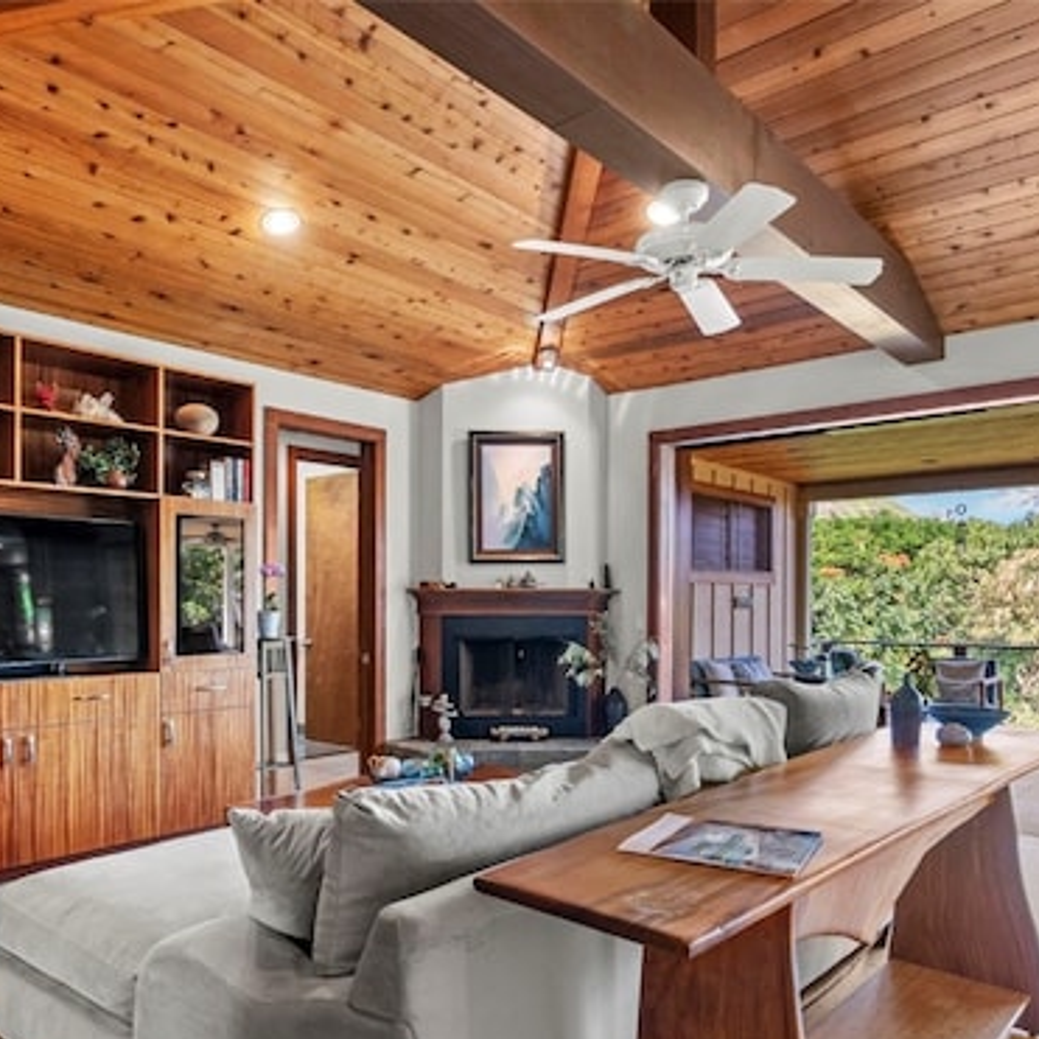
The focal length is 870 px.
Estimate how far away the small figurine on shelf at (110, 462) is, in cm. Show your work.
Edge pixels: (77, 462), (141, 462)
Actual size ~ 31.0 cm
Apparent size = 141 - 77 = 64 px
Depth = focal length * actual size / apparent size = 870 * 31.0 / 64 = 421.4 cm
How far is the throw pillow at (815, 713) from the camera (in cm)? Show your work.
Edge pixels: (750, 689), (881, 715)
Actual size ~ 40.8 cm
Apparent size = sqrt((881 - 750)**2 + (715 - 689)**2) = 134 px
Depth = focal length * actual size / apparent size = 870 * 40.8 / 134 = 264.9 cm
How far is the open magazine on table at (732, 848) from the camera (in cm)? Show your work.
Edge pixels: (629, 836), (814, 858)
Actual size ~ 33.3 cm
Apparent size = sqrt((814 - 629)**2 + (858 - 836)**2) = 186 px
Depth = focal length * actual size / apparent size = 870 * 33.3 / 186 = 155.8 cm
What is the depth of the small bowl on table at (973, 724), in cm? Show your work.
Edge pixels: (929, 713), (1008, 716)
Actual size ~ 23.6 cm
Apparent size = sqrt((1008 - 929)**2 + (716 - 713)**2) = 79 px
Depth = focal length * actual size / apparent size = 870 * 23.6 / 79 = 259.9 cm
